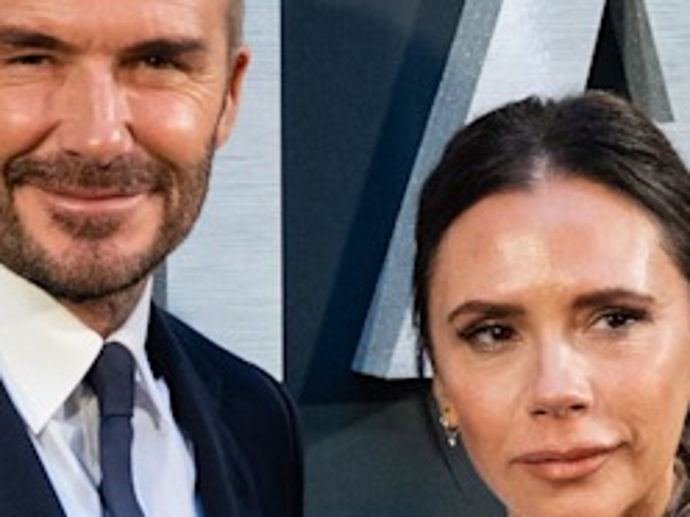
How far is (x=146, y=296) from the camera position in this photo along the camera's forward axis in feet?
6.51

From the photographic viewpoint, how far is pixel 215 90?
1865 millimetres

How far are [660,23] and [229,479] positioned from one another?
3.27 feet

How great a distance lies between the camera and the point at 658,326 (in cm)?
202

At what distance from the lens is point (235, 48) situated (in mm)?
1912

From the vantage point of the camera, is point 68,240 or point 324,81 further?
point 324,81

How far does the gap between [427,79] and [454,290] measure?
2.72 ft

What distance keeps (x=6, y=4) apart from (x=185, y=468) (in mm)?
452

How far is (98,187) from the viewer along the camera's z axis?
1.80 meters

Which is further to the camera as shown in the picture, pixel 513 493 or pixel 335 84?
pixel 335 84

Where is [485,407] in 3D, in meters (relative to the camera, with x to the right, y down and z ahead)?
(0.11, 0.12, 2.03)

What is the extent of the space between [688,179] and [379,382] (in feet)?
2.70

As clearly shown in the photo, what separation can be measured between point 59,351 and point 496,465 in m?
0.39

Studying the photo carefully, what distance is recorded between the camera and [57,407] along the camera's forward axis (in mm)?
1876

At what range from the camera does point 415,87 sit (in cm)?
286

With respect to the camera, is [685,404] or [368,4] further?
[368,4]

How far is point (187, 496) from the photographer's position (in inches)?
80.0

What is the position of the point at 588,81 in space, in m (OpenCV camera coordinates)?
(0.28, -0.21, 2.89)

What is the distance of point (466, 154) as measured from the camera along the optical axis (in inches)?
83.1

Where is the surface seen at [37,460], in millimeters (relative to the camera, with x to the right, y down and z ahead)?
(-229, 150, 1841)

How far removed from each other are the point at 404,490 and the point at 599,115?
2.98 ft
